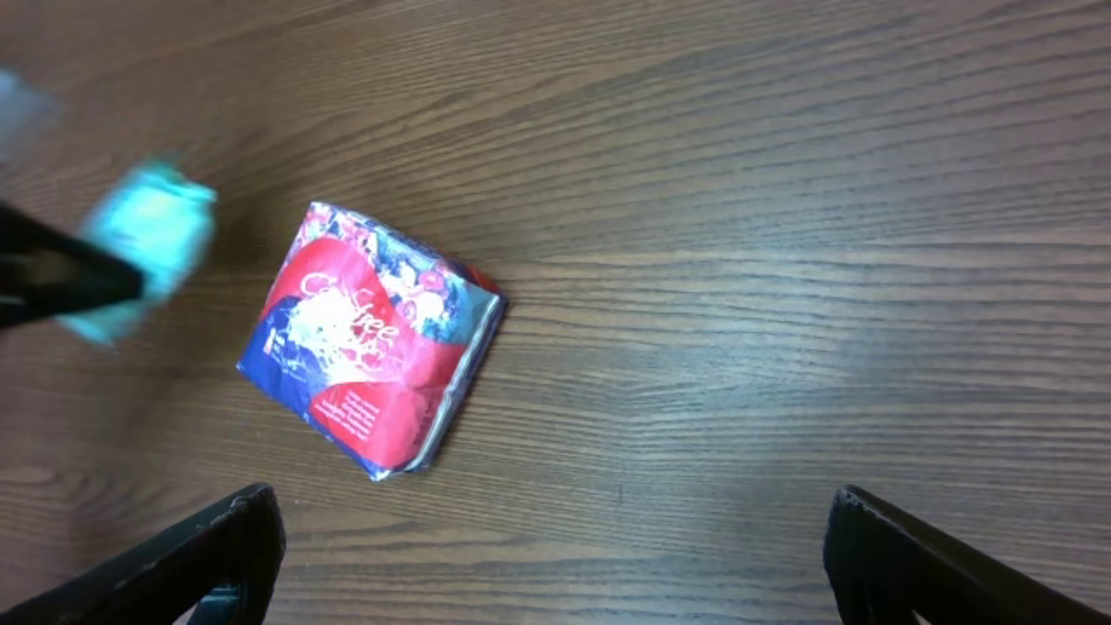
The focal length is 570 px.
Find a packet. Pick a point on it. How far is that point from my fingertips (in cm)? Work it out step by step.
Where the fingertips would meet: at (548, 516), depth: about 9.5 cm
Packet: at (379, 320), depth: about 30.8 cm
Ahead = object depth - fingertip depth = 30.8 - 9.5 = 21.3 cm
Right of the fingertips: about -9.3 cm
Down from the fingertips: about -2.9 cm
Total distance = sqrt(ahead^2 + right^2 + down^2) = sqrt(21.3^2 + (-9.3)^2 + (-2.9)^2) = 23.4 cm
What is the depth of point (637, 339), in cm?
31.7
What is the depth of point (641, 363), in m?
0.314
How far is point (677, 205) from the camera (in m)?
0.320
